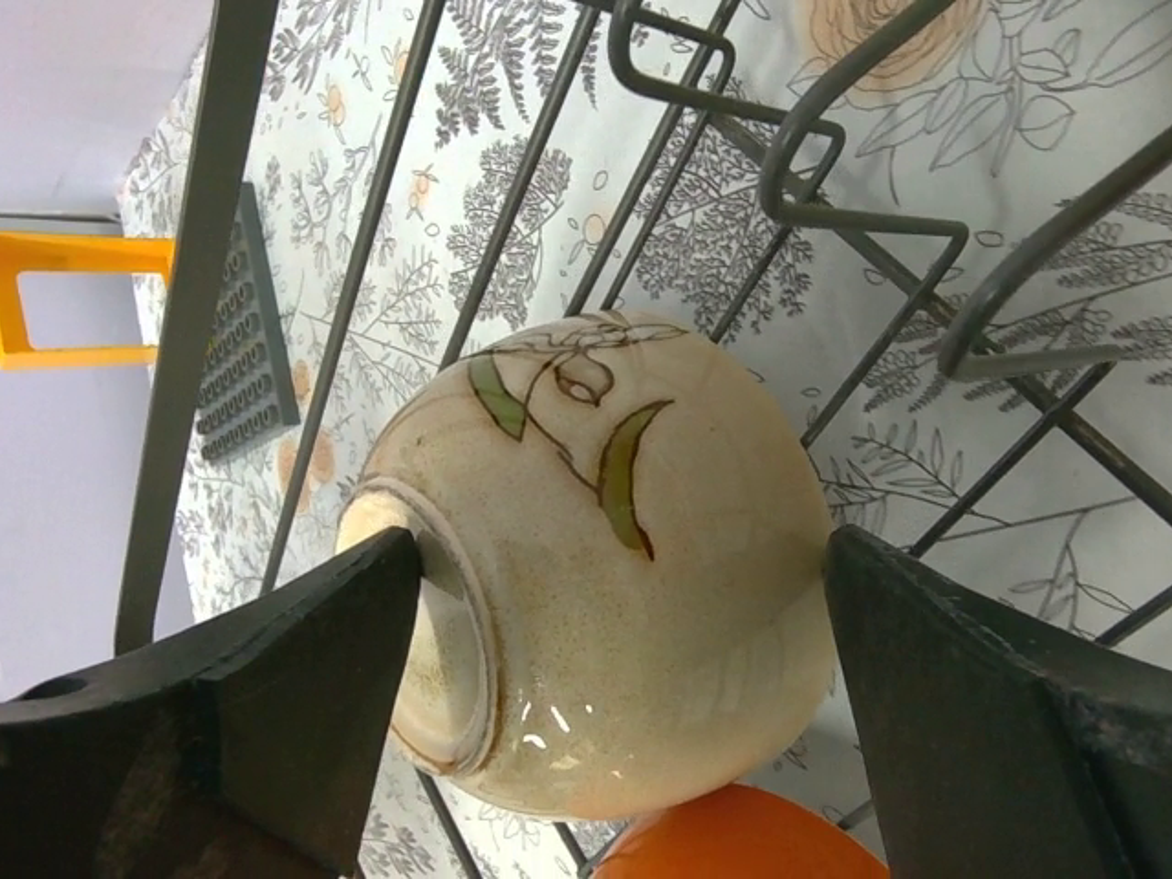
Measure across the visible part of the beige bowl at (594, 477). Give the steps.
Physical size ≈ 9.5 cm
Edges: (526, 330), (662, 805)
Size in the image = √((662 - 526)² + (805 - 330)²) = 494 px
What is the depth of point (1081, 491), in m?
0.146
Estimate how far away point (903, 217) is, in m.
0.162
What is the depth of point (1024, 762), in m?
0.075
